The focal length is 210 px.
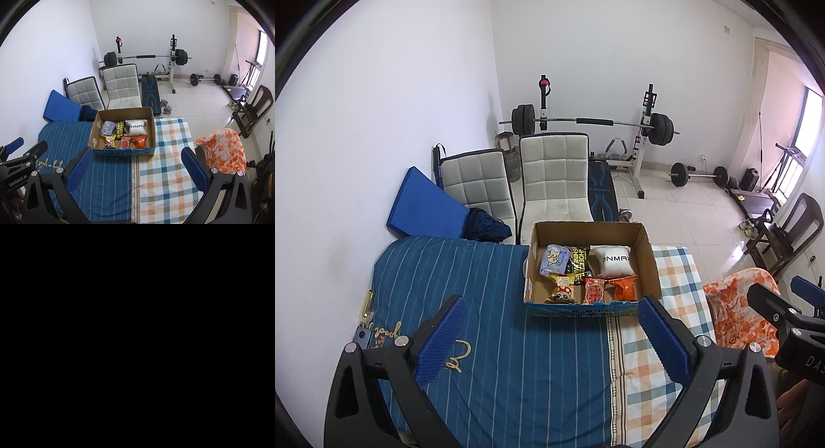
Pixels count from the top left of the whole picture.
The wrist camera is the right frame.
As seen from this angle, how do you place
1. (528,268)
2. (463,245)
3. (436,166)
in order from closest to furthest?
(528,268) < (463,245) < (436,166)

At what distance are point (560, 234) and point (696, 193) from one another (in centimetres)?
221.1

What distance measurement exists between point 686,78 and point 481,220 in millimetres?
2321

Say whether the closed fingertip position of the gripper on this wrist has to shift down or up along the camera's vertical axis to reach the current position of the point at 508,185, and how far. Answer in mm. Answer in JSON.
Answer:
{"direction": "up", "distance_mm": 283}

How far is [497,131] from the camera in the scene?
186.8 centimetres

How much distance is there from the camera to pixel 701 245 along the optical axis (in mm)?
1527

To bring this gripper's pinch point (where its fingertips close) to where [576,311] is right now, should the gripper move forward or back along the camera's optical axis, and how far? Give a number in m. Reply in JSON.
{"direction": "forward", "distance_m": 0.342}

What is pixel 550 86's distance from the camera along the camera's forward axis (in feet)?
5.447

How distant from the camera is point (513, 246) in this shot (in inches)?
27.35

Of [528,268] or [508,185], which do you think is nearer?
[528,268]

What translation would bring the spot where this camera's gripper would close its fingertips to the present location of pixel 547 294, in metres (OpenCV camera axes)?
(-0.012, 0.138, 0.443)

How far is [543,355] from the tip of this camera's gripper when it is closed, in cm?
42.7

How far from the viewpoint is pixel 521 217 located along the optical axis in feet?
3.983

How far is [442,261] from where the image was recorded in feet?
2.075

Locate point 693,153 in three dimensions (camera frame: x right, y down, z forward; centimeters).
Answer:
(173.1, -96.1, 202.9)

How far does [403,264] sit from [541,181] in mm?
879

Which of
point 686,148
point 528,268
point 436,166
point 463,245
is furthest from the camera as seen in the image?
point 686,148

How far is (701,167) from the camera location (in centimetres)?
214.6

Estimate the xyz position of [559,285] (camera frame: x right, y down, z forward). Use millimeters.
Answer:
(19, 140, 539)

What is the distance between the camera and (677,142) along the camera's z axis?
196.6cm

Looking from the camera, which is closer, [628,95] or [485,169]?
[485,169]

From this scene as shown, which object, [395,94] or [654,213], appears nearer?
[395,94]

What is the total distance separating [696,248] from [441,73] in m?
2.230

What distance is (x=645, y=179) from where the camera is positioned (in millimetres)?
2160

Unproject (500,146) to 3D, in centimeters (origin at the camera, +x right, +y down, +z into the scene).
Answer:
(-50.2, -82.4, 187.9)

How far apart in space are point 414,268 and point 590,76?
79.49 inches

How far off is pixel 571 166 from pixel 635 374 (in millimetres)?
1055
